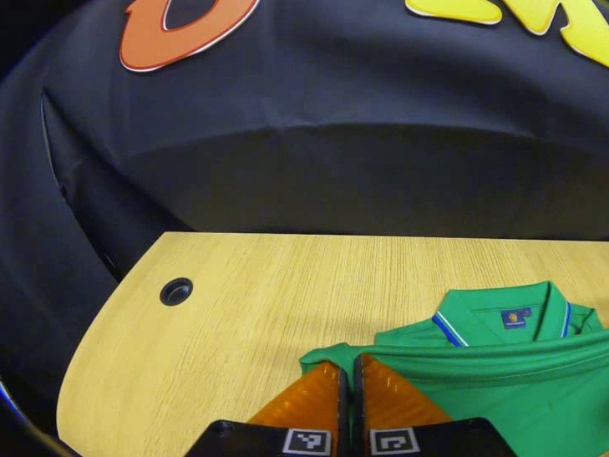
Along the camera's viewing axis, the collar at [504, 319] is 7.8in out.
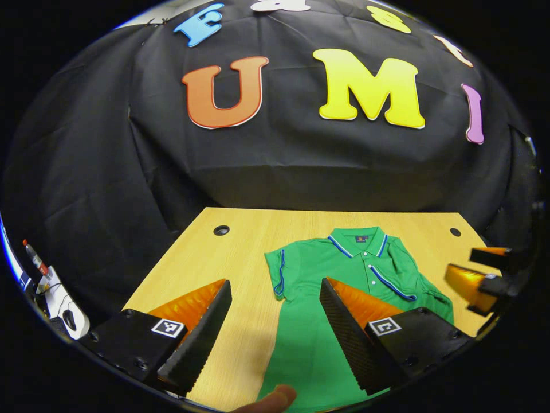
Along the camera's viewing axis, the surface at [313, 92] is 17.0in out.
